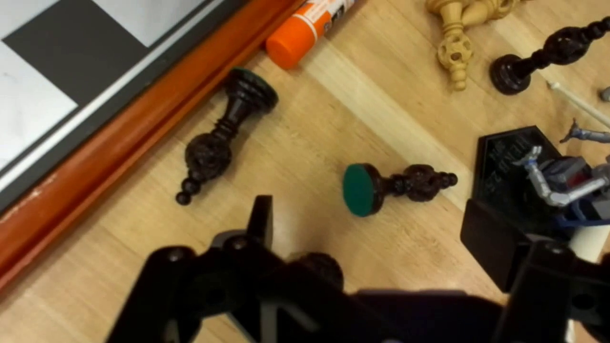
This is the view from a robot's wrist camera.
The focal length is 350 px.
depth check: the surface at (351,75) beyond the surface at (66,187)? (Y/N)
Y
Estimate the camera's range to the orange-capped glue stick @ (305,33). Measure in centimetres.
around 18 cm
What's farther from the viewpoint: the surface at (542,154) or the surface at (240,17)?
the surface at (542,154)
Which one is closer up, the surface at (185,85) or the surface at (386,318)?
the surface at (386,318)
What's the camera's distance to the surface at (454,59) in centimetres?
around 22 cm
